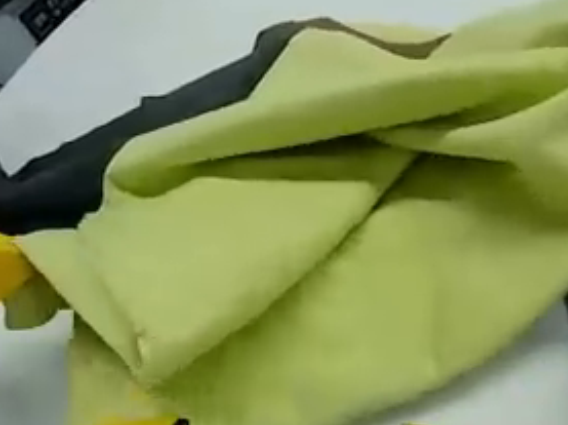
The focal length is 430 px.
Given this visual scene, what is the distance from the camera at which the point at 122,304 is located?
0.426 ft

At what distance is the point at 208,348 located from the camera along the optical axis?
0.12 meters

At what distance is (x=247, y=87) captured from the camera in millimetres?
251

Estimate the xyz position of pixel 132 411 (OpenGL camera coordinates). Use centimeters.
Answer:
(-5.7, -7.4, -14.2)

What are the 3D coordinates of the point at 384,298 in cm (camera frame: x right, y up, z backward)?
(3.3, -2.9, -13.9)

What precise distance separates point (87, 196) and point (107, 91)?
146 mm

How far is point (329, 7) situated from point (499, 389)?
0.927 ft

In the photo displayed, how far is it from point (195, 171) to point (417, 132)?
3.58 inches

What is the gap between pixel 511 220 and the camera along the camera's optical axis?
12.5 cm

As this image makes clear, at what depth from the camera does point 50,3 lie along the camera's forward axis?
5.746 ft

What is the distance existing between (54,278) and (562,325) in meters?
0.17

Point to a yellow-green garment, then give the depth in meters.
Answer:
[359,208], 0.153 meters

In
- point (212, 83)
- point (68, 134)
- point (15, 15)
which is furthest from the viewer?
point (15, 15)

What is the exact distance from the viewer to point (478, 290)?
12.2 cm

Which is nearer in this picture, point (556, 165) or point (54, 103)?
point (556, 165)

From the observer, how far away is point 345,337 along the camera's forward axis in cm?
13.6

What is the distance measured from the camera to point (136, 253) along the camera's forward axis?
0.15 meters

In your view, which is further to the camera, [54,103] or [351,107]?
[54,103]

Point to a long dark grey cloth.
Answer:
(115, 146)
